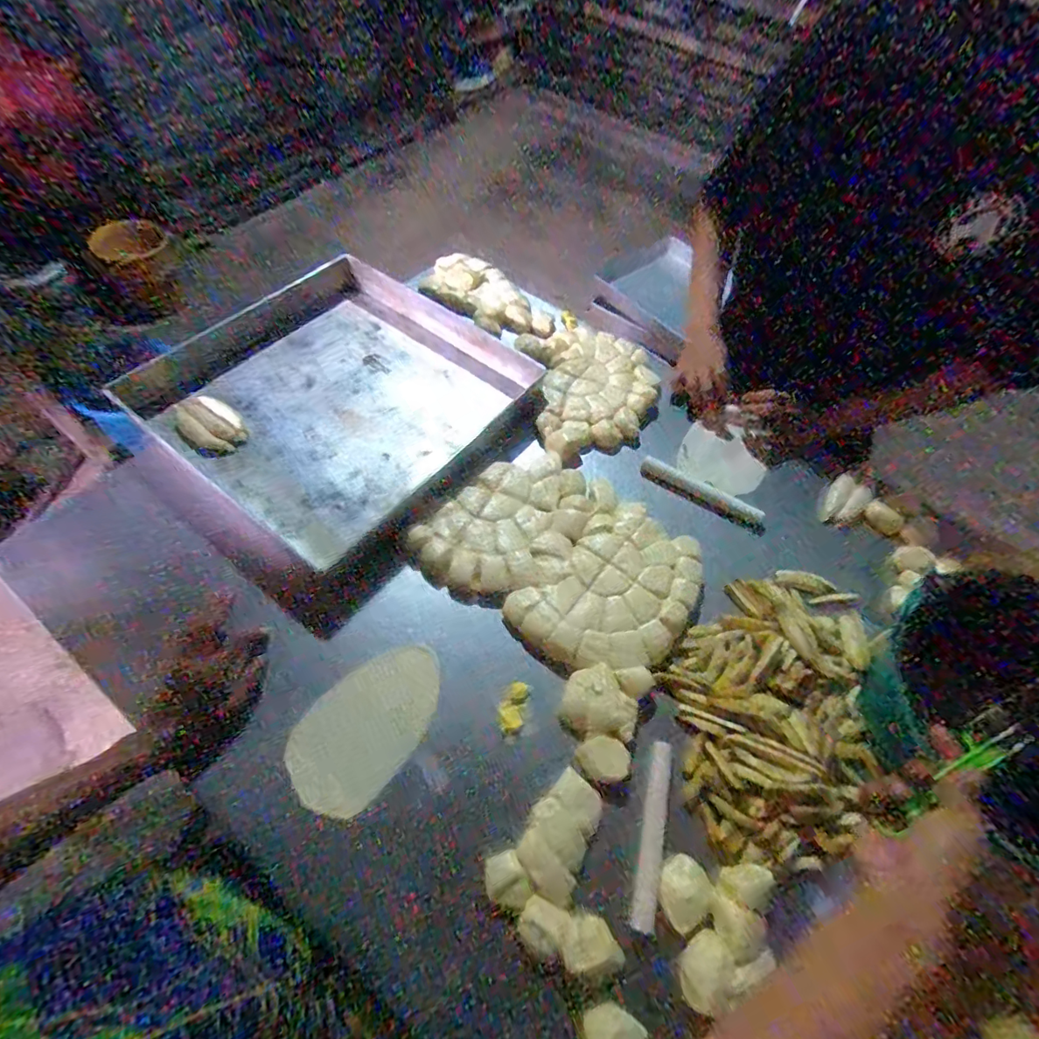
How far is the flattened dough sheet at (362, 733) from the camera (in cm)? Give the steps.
Edge pixels: (432, 650), (301, 804)
Actual size ≈ 22.8 cm
Size in pixels = √((432 − 301)² + (804 − 650)²) = 202 px
Focal length ≈ 520 px
Depth = focal length × actual size / size in pixels = 520 × 22.8 / 202 = 58.7 cm
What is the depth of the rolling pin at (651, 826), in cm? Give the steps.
Edge pixels: (664, 740), (640, 933)
Actual size ≈ 19.9 cm
Size in pixels = √((664 − 640)² + (933 − 740)²) = 194 px
Depth = focal length × actual size / size in pixels = 520 × 19.9 / 194 = 53.3 cm
